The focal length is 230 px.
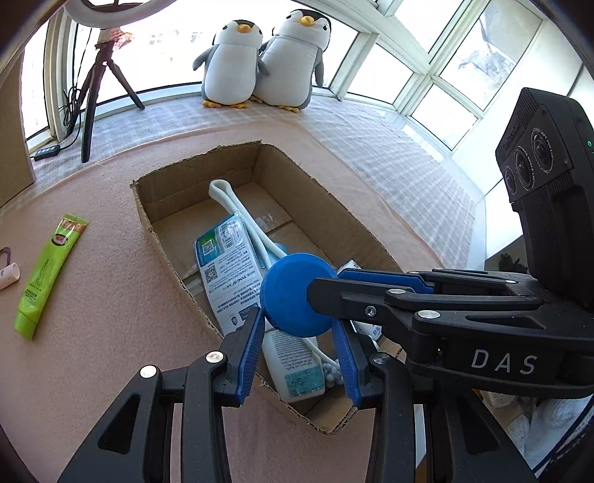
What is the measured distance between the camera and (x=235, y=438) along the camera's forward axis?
138 mm

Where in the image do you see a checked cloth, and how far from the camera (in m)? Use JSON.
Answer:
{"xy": [390, 156], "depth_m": 0.566}

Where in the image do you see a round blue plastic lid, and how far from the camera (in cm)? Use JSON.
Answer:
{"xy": [297, 295], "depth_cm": 12.1}

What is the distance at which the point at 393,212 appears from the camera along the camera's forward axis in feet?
1.282

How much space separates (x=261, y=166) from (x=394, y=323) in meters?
0.257

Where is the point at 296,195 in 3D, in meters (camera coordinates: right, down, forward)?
(-0.003, -0.069, 0.264)

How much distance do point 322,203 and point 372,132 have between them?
55.6 centimetres

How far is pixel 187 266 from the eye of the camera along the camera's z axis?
200 millimetres

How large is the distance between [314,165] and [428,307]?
355mm

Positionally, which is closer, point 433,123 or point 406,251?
point 406,251

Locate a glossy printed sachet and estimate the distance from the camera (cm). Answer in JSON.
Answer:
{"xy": [223, 264], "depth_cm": 18.9}

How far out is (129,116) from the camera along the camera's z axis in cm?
29.8

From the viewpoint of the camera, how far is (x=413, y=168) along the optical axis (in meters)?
0.599

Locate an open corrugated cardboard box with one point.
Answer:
[171,256]

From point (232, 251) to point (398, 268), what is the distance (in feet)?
0.530

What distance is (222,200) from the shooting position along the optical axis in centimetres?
21.9

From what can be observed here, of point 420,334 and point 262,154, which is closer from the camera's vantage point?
point 420,334

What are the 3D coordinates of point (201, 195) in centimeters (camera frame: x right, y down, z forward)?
(-11.1, -6.8, 24.1)

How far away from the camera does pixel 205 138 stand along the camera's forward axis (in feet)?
1.058

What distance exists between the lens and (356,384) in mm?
68

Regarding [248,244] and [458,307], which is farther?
[248,244]
